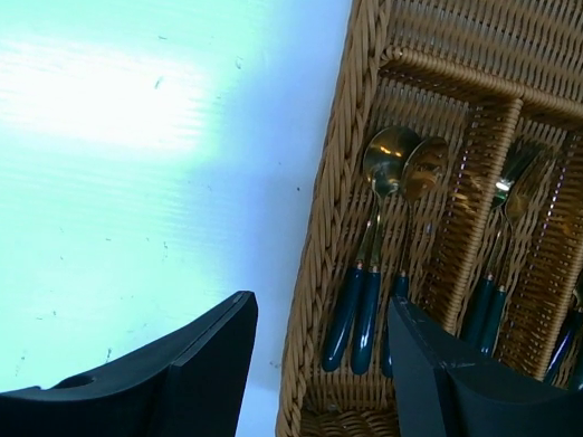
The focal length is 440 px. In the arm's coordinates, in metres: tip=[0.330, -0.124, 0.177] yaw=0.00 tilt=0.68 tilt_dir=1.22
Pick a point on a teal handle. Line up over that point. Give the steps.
Teal handle: at (347, 301)
Where the gripper would land: (266, 220)
Gap right in the image ≈ 0.055 m
Gap up in the image ≈ -0.059 m
Image right, in the arm's axes = (cos(yaw), sin(yaw)) = (cos(0.00), sin(0.00)) = (1.000, 0.000)
Image up, in the arm's axes = (-sin(yaw), cos(yaw)) = (0.000, 1.000)
Move = gap right * image right + gap up * image up = 0.055 * (1.000, 0.000) + (-0.059) * (0.000, 1.000) = (0.055, -0.059) m
Goal = tip + move = (0.330, -0.124) + (0.055, -0.059) = (0.385, -0.183) m
Distance to move = sqrt(0.055^2 + (-0.059)^2) = 0.081 m
Already lined up (within 0.02 m)? 0.081 >= 0.02, so no
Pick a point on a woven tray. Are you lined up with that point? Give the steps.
Woven tray: at (446, 60)
Where the gripper would land: (266, 220)
Gap right in the image ≈ 0.094 m
Gap up in the image ≈ 0.097 m
Image right, in the arm's axes = (cos(yaw), sin(yaw)) = (cos(0.00), sin(0.00)) = (1.000, 0.000)
Image up, in the arm's axes = (-sin(yaw), cos(yaw)) = (0.000, 1.000)
Move = gap right * image right + gap up * image up = 0.094 * (1.000, 0.000) + 0.097 * (0.000, 1.000) = (0.094, 0.097) m
Goal = tip + move = (0.330, -0.124) + (0.094, 0.097) = (0.424, -0.027) m
Distance to move = sqrt(0.094^2 + 0.097^2) = 0.135 m
Lined up (within 0.02 m)? 0.135 >= 0.02, so no
